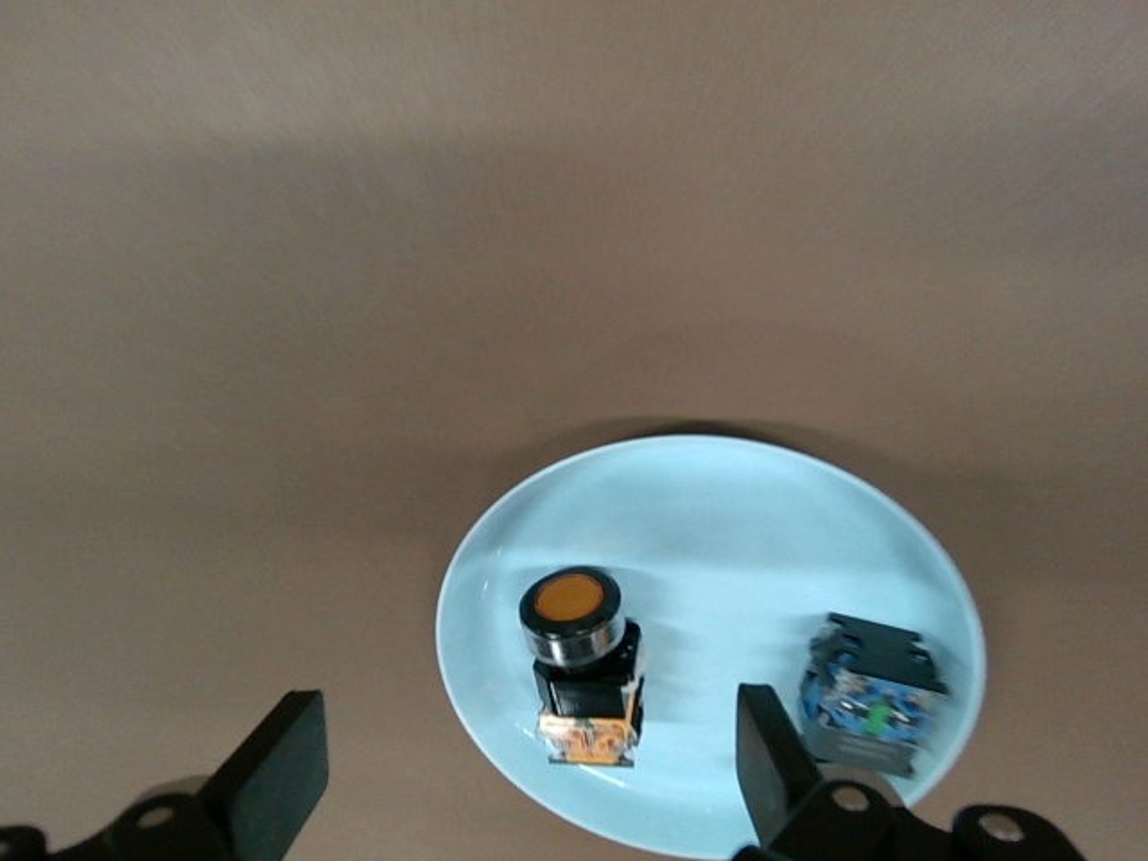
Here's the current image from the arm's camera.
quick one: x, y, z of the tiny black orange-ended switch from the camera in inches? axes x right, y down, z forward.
[0.1, 2.6, 8.7]
